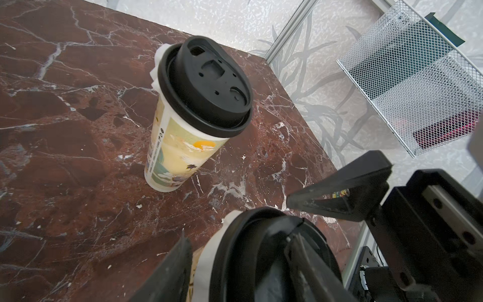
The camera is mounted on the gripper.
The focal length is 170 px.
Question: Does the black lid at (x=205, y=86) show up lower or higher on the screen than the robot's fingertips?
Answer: higher

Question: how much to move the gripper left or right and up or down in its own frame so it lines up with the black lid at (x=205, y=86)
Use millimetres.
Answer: left by 26 and up by 71

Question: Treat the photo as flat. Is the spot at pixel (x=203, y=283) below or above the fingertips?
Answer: below

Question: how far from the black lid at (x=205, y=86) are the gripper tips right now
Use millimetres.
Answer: 103

